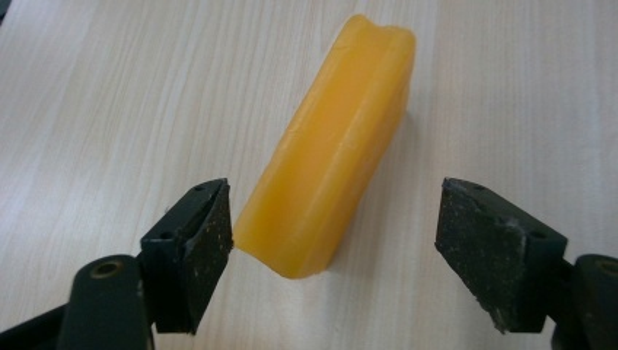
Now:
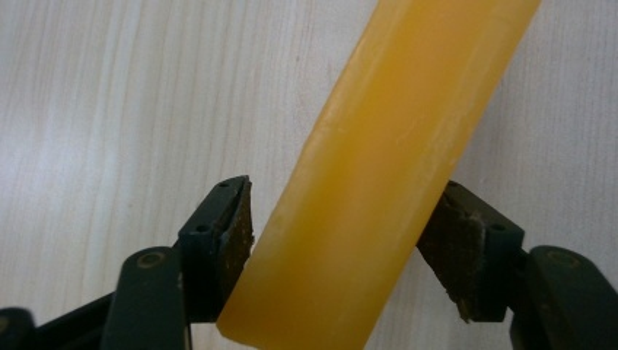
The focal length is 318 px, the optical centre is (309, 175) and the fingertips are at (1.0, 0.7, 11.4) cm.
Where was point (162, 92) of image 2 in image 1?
[197, 130]
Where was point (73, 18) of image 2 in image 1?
[139, 81]
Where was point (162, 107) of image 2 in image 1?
[197, 140]
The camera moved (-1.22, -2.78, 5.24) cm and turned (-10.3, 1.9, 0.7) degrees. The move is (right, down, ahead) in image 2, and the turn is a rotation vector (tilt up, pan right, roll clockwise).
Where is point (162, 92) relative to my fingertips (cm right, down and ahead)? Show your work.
Match in image 1: (197, 130)
Lens distortion: small
Corrected for the turn = (197, 130) rotated by (10.3, -1.9, -0.7) degrees = (179, 70)
Disparity in y = 70 − 92 = -22 px
Pixels from centre = 70 − 175 = -105 px
Depth = (focal length × move down − pixels from centre × move ahead) ÷ disparity = (318 × (-2.78) − (-105) × 5.24) ÷ (-22) = (-884.04 − (-550.2)) ÷ (-22) = -333.84 ÷ (-22) = 15.2 cm
Right of the camera = (x − centre x) × depth ÷ focal length = (162 − 309) × 15.2 ÷ 318 = -7.0 cm
Down from the camera = (y − centre y) × depth ÷ focal length = (92 − 175) × 15.2 ÷ 318 = -4.0 cm
From the fingertips = (right, down, depth) − fingertips = (-7.0, -4.0, 15.2) − (1.0, 0.7, 11.4) = (-8.0, -4.7, 3.8) cm
Would the fingertips close on that exact spot? no
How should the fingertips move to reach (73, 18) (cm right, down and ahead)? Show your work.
Match in image 1: (139, 81)
Lens distortion: small
Corrected for the turn = (139, 81) rotated by (10.3, -1.9, -0.7) degrees = (110, 14)
Disparity in x = 110 − 73 = 37 px
Pixels from centre = 110 − 309 = -199 px
Depth = (focal length × move right − pixels from centre × move ahead) ÷ disparity = (318 × (-1.22) − (-199) × 5.24) ÷ 37 = (-387.96 − (-1042.76)) ÷ 37 = 654.8 ÷ 37 = 17.7 cm
Right of the camera ≈ -13.3 cm
Down from the camera ≈ -8.8 cm
From the fingertips = (right, down, depth) − fingertips = (-13.3, -8.8, 17.7) − (1.0, 0.7, 11.4) = (-14.3, -9.5, 6.3) cm
Would the fingertips close on that exact spot? no
